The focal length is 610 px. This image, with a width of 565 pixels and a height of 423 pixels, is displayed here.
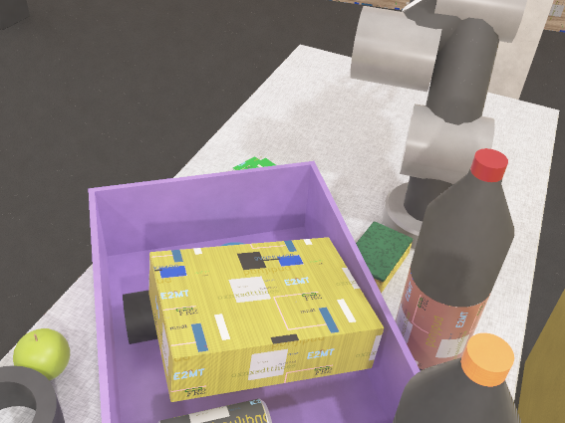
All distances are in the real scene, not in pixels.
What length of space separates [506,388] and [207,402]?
1.256 ft

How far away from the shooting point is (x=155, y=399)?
27.27 inches

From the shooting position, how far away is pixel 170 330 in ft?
1.923

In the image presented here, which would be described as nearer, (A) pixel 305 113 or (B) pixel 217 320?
(B) pixel 217 320

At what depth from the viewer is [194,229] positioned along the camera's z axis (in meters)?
0.862

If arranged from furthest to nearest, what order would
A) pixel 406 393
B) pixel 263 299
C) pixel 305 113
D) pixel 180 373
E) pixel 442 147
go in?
pixel 305 113, pixel 442 147, pixel 263 299, pixel 180 373, pixel 406 393

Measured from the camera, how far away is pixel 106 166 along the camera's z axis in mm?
2256

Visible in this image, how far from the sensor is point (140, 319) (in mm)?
711

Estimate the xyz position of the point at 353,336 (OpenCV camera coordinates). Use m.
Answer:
(0.072, 0.128, 0.620)

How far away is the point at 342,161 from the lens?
104.7cm

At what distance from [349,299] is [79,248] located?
1.469 m

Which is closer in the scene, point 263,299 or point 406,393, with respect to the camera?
point 406,393

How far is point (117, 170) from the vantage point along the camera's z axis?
224.2cm

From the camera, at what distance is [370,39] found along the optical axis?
0.794 m

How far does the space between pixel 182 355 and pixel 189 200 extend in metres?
0.302

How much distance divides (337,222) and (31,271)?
1.386 m

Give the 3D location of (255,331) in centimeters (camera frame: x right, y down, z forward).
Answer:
(-2.6, 11.8, 60.0)

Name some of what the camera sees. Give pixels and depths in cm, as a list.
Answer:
- sponge (384, 252): 84.5 cm
- box (258, 316): 61.9 cm
